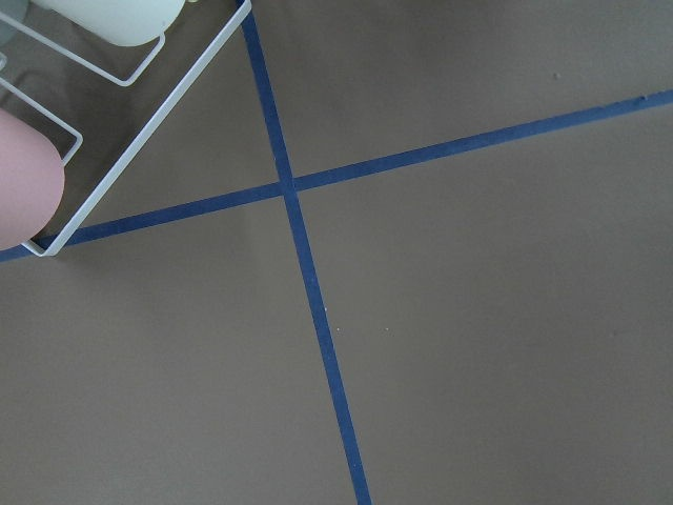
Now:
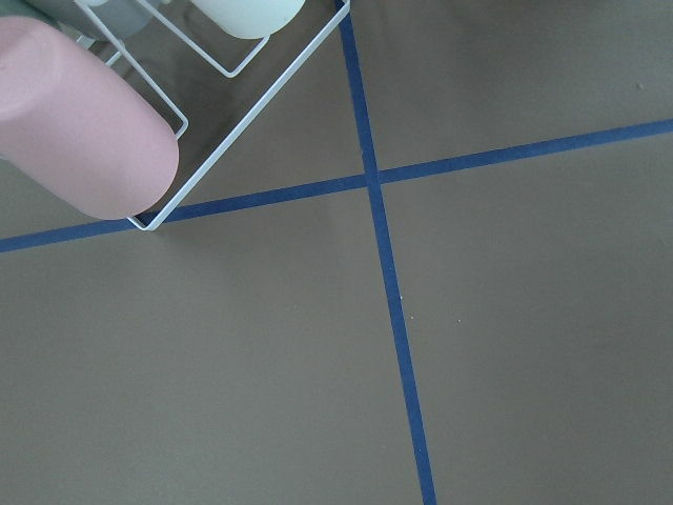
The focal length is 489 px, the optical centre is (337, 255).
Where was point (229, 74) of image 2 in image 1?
[123, 82]
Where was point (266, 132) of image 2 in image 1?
[170, 142]
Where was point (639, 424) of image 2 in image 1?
[575, 421]
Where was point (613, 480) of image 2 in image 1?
[552, 479]
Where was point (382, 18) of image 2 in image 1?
[287, 15]
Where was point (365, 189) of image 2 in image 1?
[281, 198]
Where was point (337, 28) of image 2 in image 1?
[239, 27]
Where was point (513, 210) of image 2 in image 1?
[436, 212]
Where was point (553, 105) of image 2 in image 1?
[471, 100]
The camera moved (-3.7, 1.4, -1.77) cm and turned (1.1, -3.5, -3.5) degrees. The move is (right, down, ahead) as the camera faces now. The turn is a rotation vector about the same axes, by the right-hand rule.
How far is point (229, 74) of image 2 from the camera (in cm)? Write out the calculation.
Match in image 1: (123, 82)
Lens distortion: small
Without the rotation = (123, 82) rotated by (-1.1, 3.5, 3.5) degrees = (169, 85)
Parallax in x = 169 - 229 = -60 px
Pixels from centre = 169 - 337 = -168 px
Depth = (focal length * move right - pixels from centre * move ahead) / parallax = (489 * (-3.7) - (-168) * (-1.77)) / (-60) = (-1809.3 - 297.36) / (-60) = -2106.66 / (-60) = 35.1 cm
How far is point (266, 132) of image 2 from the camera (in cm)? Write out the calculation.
Match in image 1: (170, 142)
Lens distortion: small
Without the rotation = (170, 142) rotated by (-1.1, 3.5, 3.5) degrees = (210, 145)
Parallax in x = 210 - 266 = -56 px
Pixels from centre = 210 - 337 = -127 px
Depth = (focal length * move right - pixels from centre * move ahead) / parallax = (489 * (-3.7) - (-127) * (-1.77)) / (-56) = (-1809.3 - 224.79) / (-56) = -2034.09 / (-56) = 36.3 cm
